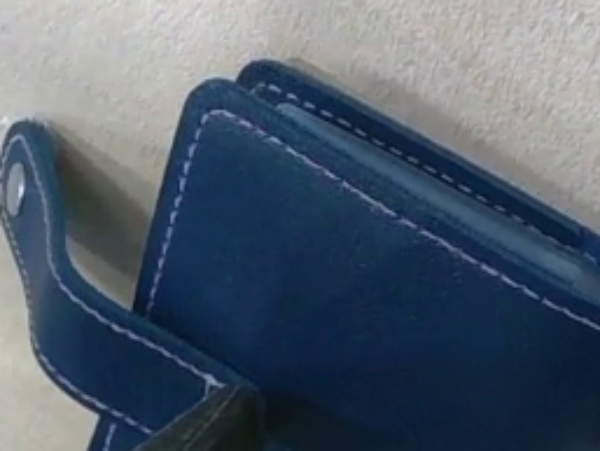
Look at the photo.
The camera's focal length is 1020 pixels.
Q: At what distance from the camera does the spot at (x=47, y=396) appear?
Options: 22.3cm | 8.9cm | 14.1cm
A: 22.3cm
Q: How far is it from the spot at (x=47, y=396) over to the spot at (x=517, y=262)?
Options: 26.8cm | 12.7cm
A: 12.7cm
Q: Estimate the distance from the camera to the spot at (x=302, y=253).
Options: 65.7cm | 30.7cm | 14.3cm
A: 14.3cm
Q: Straight-line distance, the spot at (x=379, y=43) to the spot at (x=33, y=162)?
Options: 10.2cm | 6.7cm
A: 6.7cm
Q: Find the distance between the spot at (x=211, y=115) and the camera.
Options: 48.2cm | 14.2cm | 88.6cm | 26.2cm
A: 14.2cm
Q: Farther one, the spot at (x=517, y=262) or the spot at (x=141, y=71)?
Options: the spot at (x=141, y=71) | the spot at (x=517, y=262)
A: the spot at (x=141, y=71)
Q: How far does the camera sit from the spot at (x=33, y=162)?
Options: 8.8cm | 18.5cm | 38.8cm
A: 18.5cm
Q: At what distance from the camera does the spot at (x=379, y=43) appear?
Options: 9.5cm | 15.2cm | 24.3cm
A: 15.2cm
